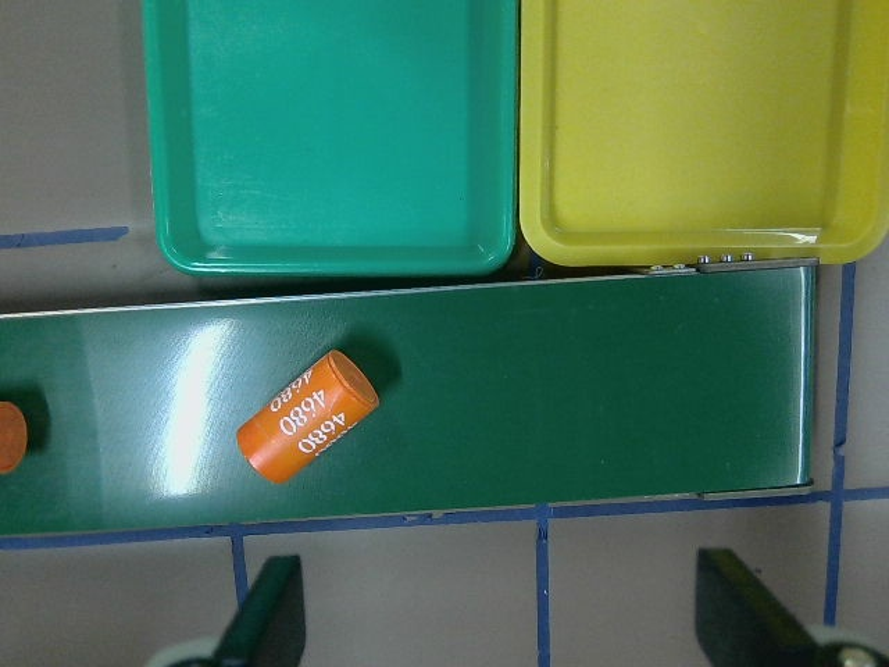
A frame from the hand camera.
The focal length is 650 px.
How far should the jaws open to grab the orange cylinder at (331, 396)? Round it.
Somewhere near 2 inches.
How long is the orange cylinder at (331, 396) at its longest point? Round it.
It's 3 inches long.
